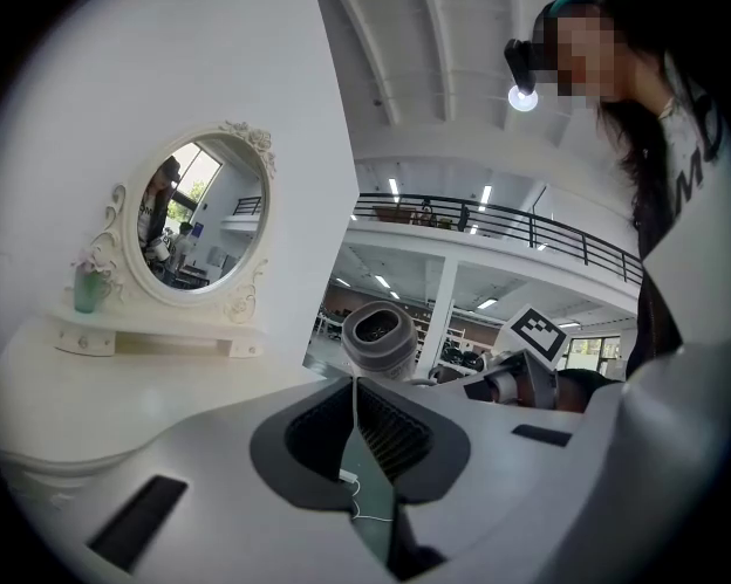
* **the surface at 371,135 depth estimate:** 3.77 meters
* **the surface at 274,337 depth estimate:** 0.89 meters
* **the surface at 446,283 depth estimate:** 2.62 meters
